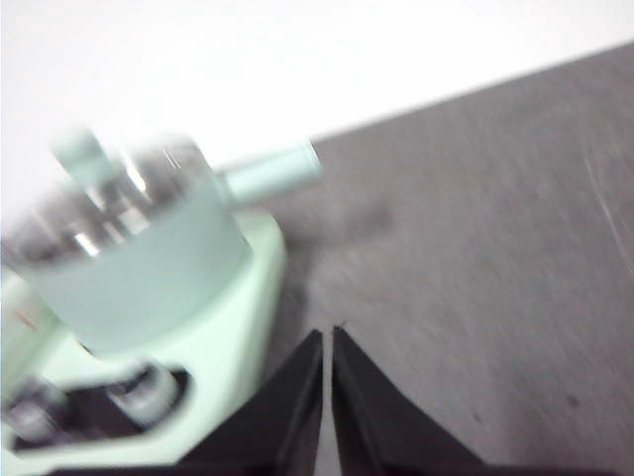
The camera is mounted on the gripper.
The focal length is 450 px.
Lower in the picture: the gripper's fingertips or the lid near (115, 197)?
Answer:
the gripper's fingertips
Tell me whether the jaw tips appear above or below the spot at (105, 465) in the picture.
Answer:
above
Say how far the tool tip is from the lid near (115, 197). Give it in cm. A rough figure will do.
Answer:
26
